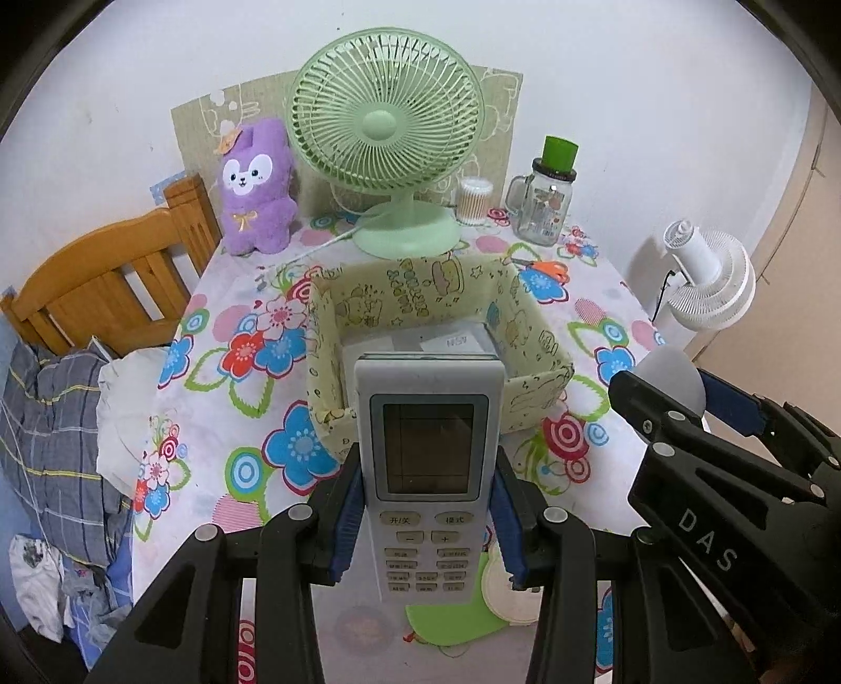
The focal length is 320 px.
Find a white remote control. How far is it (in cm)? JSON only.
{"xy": [427, 409], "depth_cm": 9.3}
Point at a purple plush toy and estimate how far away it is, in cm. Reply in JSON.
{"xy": [258, 207], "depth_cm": 39.8}
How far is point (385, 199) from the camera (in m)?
0.534
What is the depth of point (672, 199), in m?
0.564
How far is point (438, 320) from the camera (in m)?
0.357
